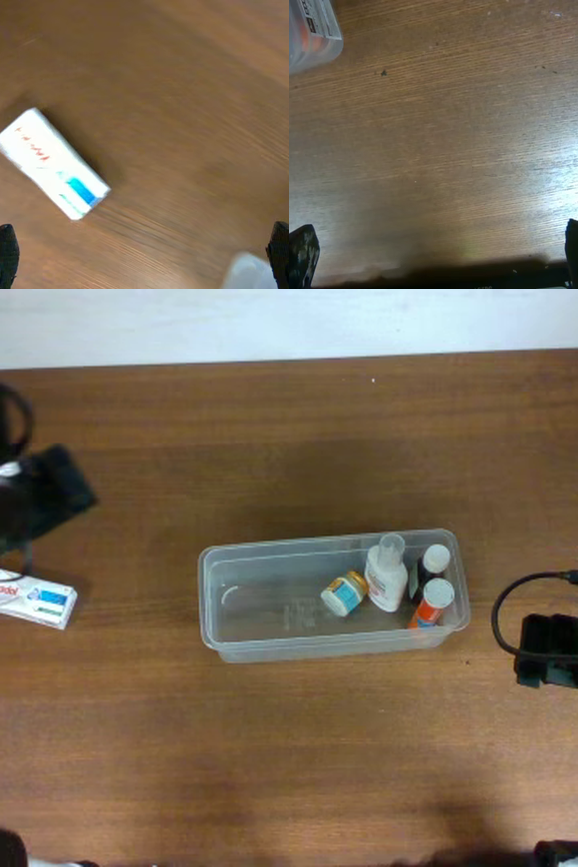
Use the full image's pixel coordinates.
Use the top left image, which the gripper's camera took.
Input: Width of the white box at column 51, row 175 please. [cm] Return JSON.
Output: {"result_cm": 5.3}
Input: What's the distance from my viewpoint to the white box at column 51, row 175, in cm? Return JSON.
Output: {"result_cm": 27.7}
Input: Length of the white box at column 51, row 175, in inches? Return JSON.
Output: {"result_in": 4.9}
